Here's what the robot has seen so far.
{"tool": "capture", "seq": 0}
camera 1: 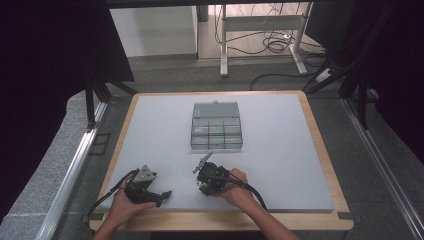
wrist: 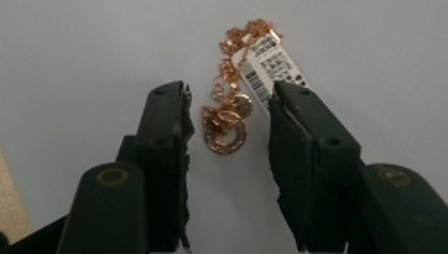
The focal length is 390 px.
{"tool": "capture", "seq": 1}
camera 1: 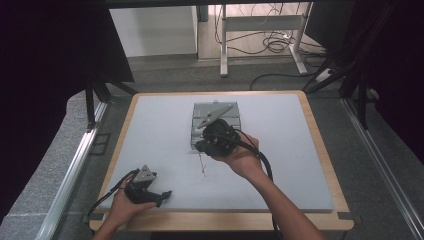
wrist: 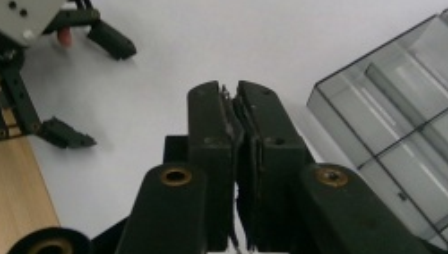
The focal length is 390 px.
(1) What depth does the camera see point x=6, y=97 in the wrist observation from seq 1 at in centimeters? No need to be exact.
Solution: Estimated at 27 cm.
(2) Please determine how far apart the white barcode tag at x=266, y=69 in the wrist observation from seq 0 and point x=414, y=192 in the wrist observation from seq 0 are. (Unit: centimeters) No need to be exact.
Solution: approx 6 cm
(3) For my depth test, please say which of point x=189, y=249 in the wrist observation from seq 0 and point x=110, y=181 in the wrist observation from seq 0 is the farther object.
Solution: Point x=189, y=249 in the wrist observation from seq 0 is further away.
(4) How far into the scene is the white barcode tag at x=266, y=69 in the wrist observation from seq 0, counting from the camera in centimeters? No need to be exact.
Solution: Roughly 12 cm from the viewpoint.
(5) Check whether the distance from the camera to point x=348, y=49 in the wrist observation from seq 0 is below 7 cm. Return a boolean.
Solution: False
